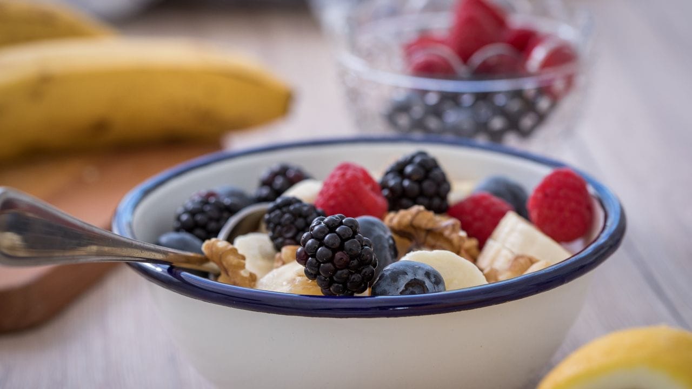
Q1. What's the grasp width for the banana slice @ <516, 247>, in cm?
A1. Just about 2.3 centimetres.

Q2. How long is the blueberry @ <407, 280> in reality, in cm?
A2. I'd say 1.7 centimetres.

